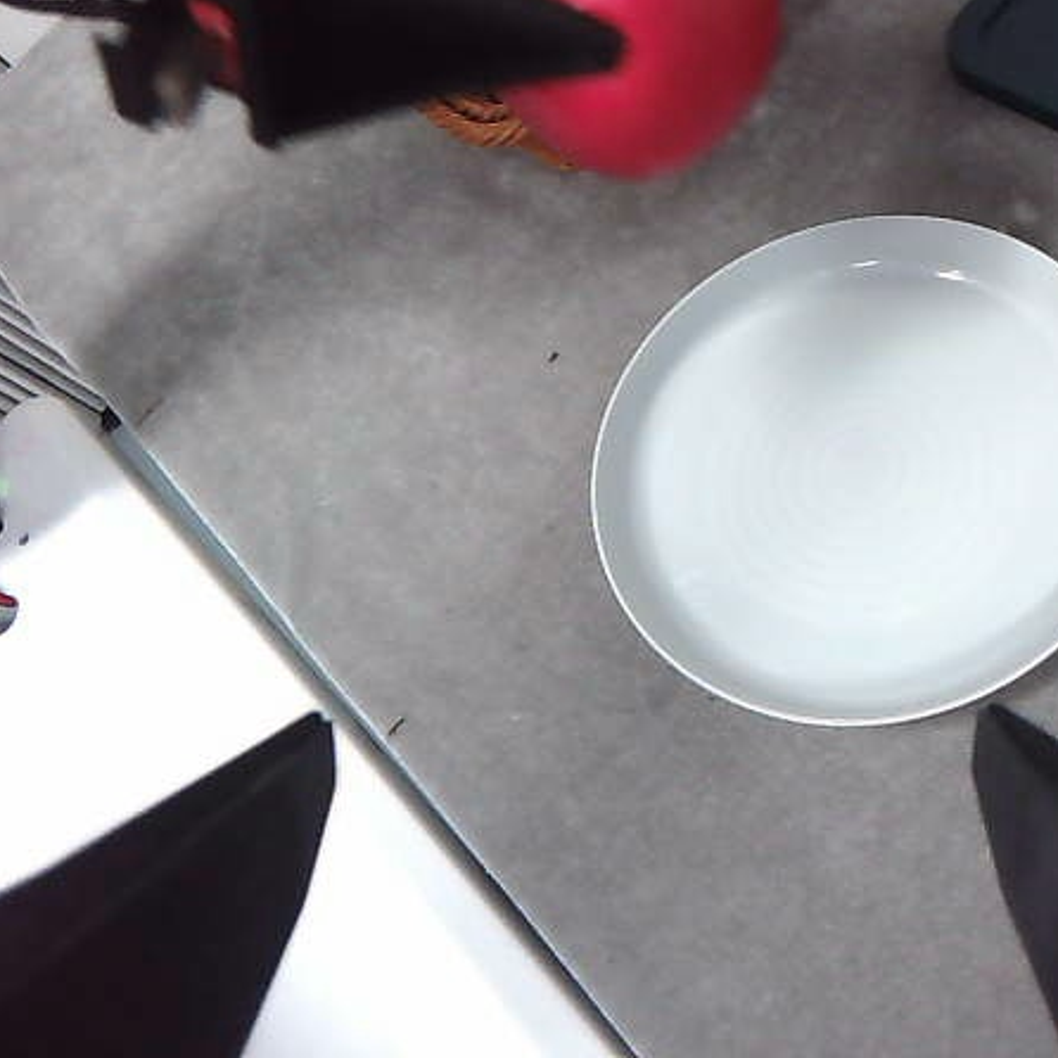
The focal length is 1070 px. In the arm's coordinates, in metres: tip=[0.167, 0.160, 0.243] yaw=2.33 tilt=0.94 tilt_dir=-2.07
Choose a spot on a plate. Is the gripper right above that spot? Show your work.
Plate: pixel (874, 468)
Spot straight below the gripper: (947, 947)
Gap right in the image: about -0.004 m
Gap up in the image: about 0.150 m
Image right, in the arm's axes = (cos(yaw), sin(yaw)) = (cos(2.33), sin(2.33)) = (-0.688, 0.725)
Image up, in the arm's axes = (-sin(yaw), cos(yaw)) = (-0.725, -0.688)
Move = gap right * image right + gap up * image up = -0.004 * (-0.688, 0.725) + 0.150 * (-0.725, -0.688) = (-0.106, -0.106) m
Target = tip + move = (0.167, 0.160) + (-0.106, -0.106) = (0.061, 0.054) m
Distance to move = sqrt((-0.106)^2 + (-0.106)^2) = 0.150 m
Lined up (within 0.02 m)? 0.150 >= 0.02, so no
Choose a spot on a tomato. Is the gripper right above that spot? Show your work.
Tomato: pixel (651, 39)
Spot straight below the gripper: (947, 947)
Gap right in the image: about -0.023 m
Gap up in the image: about 0.185 m
Image right, in the arm's axes = (cos(yaw), sin(yaw)) = (cos(2.33), sin(2.33)) = (-0.688, 0.725)
Image up, in the arm's axes = (-sin(yaw), cos(yaw)) = (-0.725, -0.688)
Move = gap right * image right + gap up * image up = -0.023 * (-0.688, 0.725) + 0.185 * (-0.725, -0.688) = (-0.118, -0.144) m
Target = tip + move = (0.167, 0.160) + (-0.118, -0.144) = (0.049, 0.016) m
Distance to move = sqrt((-0.118)^2 + (-0.144)^2) = 0.186 m
Lined up (within 0.02 m)? 0.186 >= 0.02, so no
